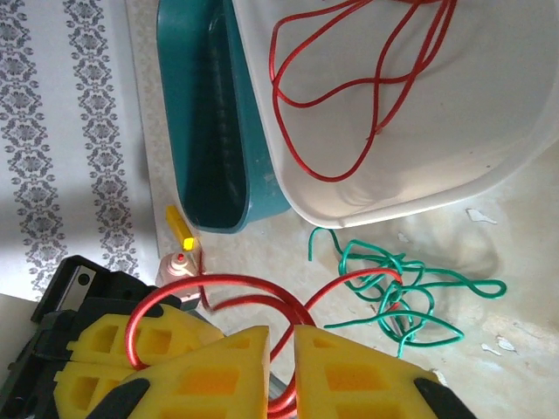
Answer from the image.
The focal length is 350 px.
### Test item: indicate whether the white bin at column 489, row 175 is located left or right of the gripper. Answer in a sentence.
For the white bin at column 489, row 175, it's right.

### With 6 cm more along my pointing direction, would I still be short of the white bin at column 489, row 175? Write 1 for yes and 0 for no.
0

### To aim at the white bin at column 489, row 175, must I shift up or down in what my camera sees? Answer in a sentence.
Head up to aim at the white bin at column 489, row 175.

